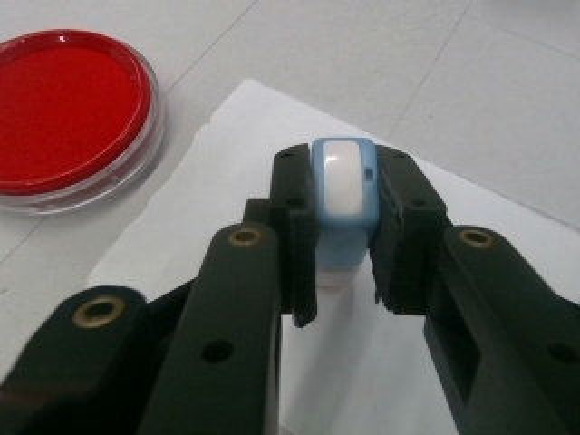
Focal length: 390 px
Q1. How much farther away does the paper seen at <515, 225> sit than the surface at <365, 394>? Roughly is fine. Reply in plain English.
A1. By about 2cm.

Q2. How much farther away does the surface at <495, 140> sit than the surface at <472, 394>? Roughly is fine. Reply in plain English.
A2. By about 9cm.

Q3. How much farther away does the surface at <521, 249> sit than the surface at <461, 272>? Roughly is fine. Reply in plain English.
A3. By about 7cm.

